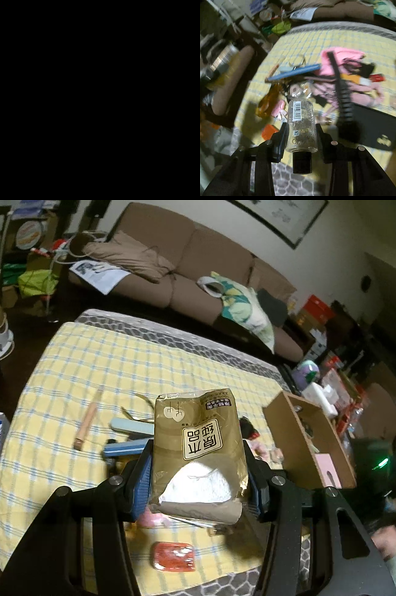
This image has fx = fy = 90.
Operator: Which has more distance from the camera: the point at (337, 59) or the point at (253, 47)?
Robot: the point at (253, 47)
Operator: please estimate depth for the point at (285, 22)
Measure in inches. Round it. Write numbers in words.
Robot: thirty-six inches
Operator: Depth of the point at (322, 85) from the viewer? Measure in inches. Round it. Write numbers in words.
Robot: eight inches
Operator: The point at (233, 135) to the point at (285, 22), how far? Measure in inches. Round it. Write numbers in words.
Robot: fifty-one inches
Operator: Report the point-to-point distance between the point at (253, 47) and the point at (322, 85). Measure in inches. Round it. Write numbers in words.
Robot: thirty-four inches
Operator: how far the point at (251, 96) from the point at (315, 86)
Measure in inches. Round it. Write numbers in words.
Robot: ten inches
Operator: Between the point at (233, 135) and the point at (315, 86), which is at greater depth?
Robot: the point at (233, 135)
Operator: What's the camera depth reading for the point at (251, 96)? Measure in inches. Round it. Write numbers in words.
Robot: thirteen inches
